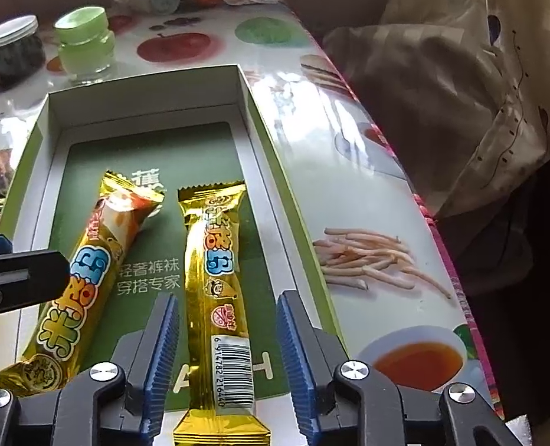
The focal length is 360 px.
estimated depth of the open green box seen at x=37, y=143 ... 196 mm
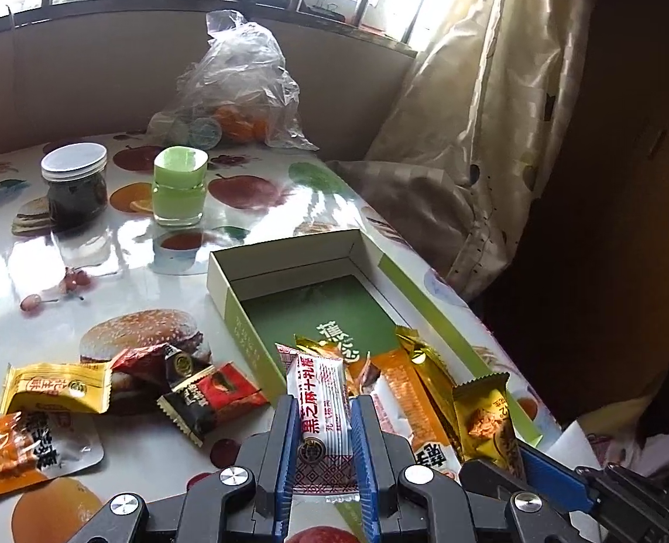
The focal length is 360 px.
estimated depth of the white snack bar seen at x=324, y=408 ... 120 mm
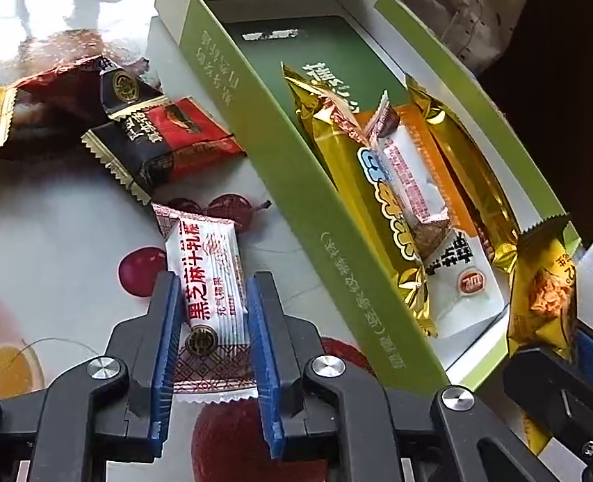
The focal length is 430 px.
estimated depth of the box seen at x=283, y=154 ... 163 mm
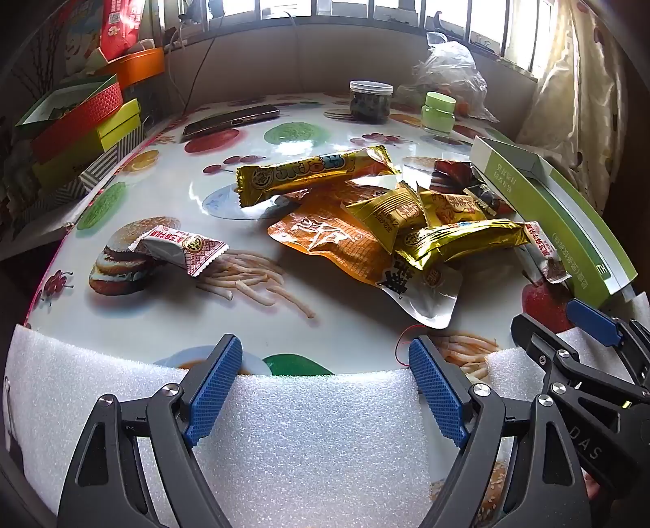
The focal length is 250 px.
estimated depth of the point at x=524, y=217 ... 187 mm
